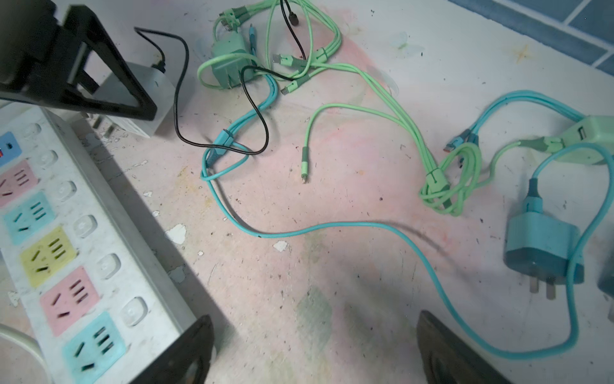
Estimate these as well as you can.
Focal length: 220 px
Moving the green adapter at (227, 69) and the white power strip at (107, 309) only sideways so that one eclipses the other as seen from the camera, which gets eclipsed, the white power strip at (107, 309) or the green adapter at (227, 69)?
the green adapter
Viewing this photo the right way up, on which side of the green adapter at (227, 69) does the plug at (542, 239) appear: right or left?
right
A sideways reach starts at the plug at (542, 239) and ends at the white power strip at (107, 309). Which image direction is that, left or right?
left
To shift a digital zoom from framing the green adapter at (227, 69) to framing the white power strip at (107, 309), which horizontal direction must the view pan in the image, left or right?
left
